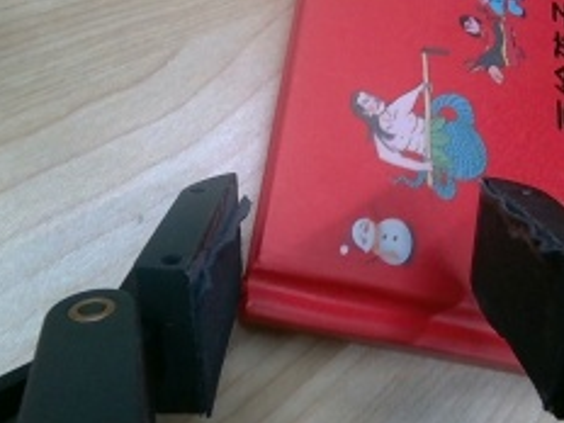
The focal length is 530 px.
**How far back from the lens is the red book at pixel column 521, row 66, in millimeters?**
133 millimeters

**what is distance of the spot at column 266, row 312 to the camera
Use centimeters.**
9.9 centimeters

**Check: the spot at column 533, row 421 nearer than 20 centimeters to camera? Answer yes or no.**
Yes

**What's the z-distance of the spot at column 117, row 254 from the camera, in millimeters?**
105 millimeters

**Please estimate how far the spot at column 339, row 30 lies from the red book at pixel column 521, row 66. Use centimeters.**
5.0 centimeters

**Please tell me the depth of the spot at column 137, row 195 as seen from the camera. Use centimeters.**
11.0 centimeters

